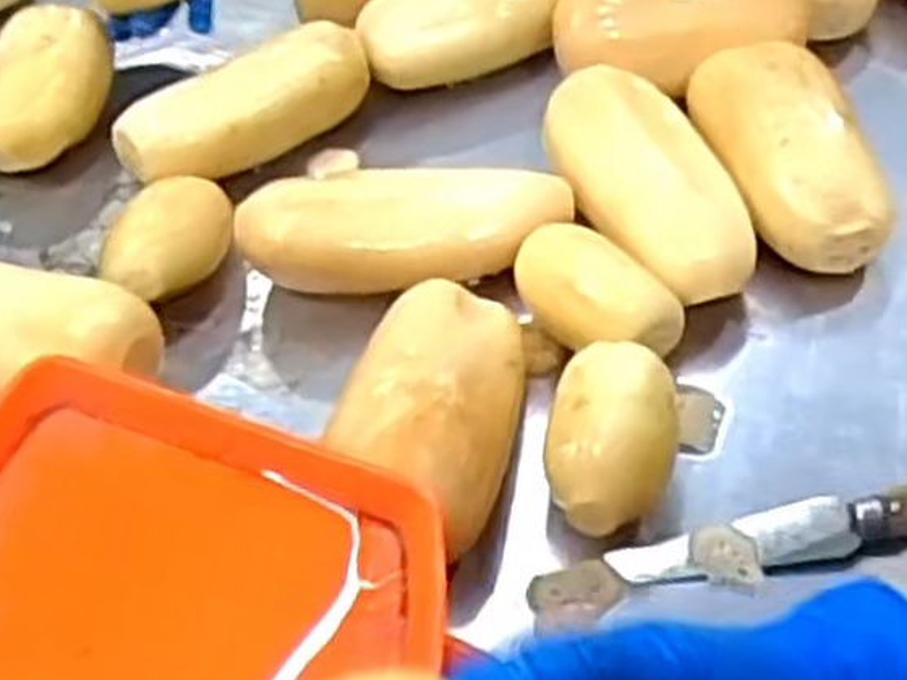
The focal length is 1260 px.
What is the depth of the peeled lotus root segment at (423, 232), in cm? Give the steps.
Endpoints: (234, 217), (574, 217)
Real size: about 18.9 cm
Apparent size = 574 - 234 = 340 px
Depth = focal length * real size / apparent size = 1260 * 18.9 / 340 = 70.0 cm
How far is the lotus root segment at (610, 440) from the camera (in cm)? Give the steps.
Endpoints: (605, 342), (605, 537)
Real size: about 9.0 cm
Apparent size = 537 - 342 = 195 px
Depth = focal length * real size / apparent size = 1260 * 9.0 / 195 = 58.2 cm
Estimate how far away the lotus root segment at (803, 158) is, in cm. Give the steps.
Endpoints: (732, 48), (861, 270)
Real size: about 14.4 cm
Apparent size = sqrt((861 - 732)^2 + (270 - 48)^2) = 257 px
Depth = focal length * real size / apparent size = 1260 * 14.4 / 257 = 70.6 cm
